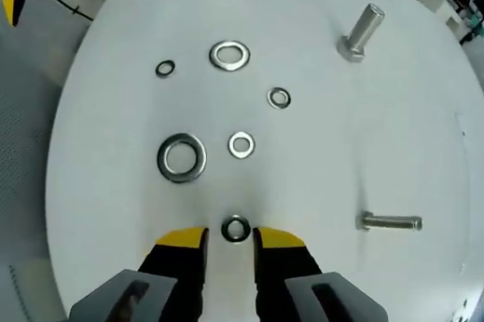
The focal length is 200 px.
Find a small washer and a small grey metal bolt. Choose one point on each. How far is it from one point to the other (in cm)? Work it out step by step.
Small washer: at (240, 154), depth ≈ 13.4 cm
Small grey metal bolt: at (350, 46), depth ≈ 14.8 cm
Offset across the image ≈ 15.4 cm
Depth offset = 14.8 − 13.4 = 1.4 cm
Straight-line distance = √(offset across the image² + depth offset²) = √(15.4² + 1.4²) = 15.5 cm
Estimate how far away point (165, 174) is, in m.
0.131
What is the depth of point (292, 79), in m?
0.151
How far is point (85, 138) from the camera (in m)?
0.141
